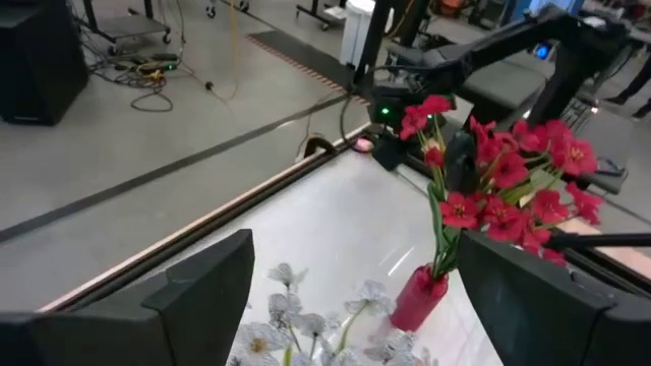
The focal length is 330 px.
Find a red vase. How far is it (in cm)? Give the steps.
Location: (423, 291)
Endpoints: (403, 289), (433, 308)
Size in the image = √((433 − 403)² + (308 − 289)²) = 36 px
Physical size ≈ 4.8 cm
Depth = focal length × physical size ÷ size in the image = 330 × 4.8 ÷ 36 = 44.0 cm
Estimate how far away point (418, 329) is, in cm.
53.1
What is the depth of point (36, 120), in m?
2.059
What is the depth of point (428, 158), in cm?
36.7
